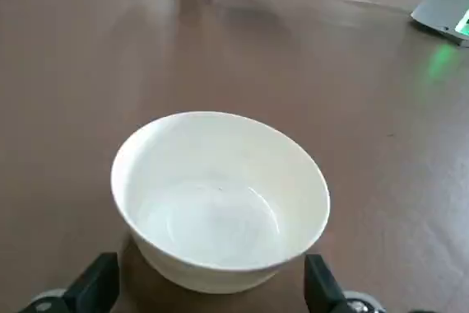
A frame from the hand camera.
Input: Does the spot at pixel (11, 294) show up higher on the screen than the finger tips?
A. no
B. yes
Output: A. no
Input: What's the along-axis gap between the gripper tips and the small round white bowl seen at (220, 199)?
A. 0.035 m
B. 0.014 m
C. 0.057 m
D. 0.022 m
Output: C. 0.057 m
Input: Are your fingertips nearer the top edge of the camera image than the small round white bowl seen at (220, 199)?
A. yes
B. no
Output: B. no
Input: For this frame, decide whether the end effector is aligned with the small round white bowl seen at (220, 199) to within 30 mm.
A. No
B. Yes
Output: B. Yes
